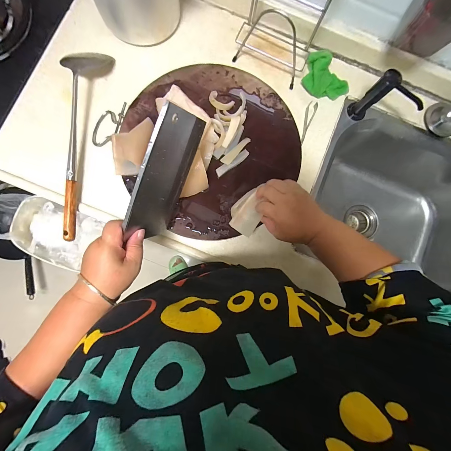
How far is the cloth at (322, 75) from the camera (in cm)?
50.9
